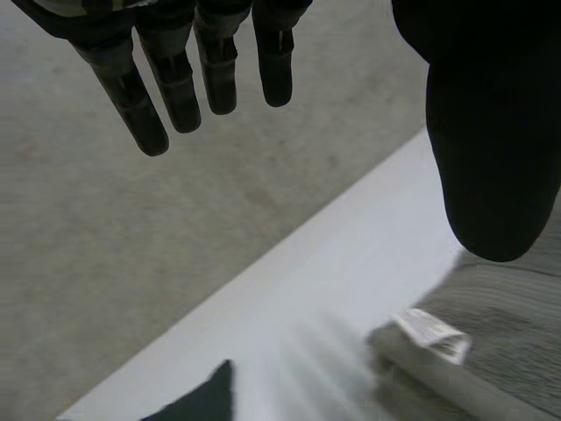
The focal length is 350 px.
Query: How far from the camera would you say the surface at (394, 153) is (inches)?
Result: 31.1 inches
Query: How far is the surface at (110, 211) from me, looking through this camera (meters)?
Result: 0.623 meters
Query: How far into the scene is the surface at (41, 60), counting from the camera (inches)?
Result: 22.8 inches
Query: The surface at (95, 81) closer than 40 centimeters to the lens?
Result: No
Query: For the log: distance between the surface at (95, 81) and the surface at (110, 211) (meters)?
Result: 0.233 meters
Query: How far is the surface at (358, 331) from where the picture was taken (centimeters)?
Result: 32.1 centimeters
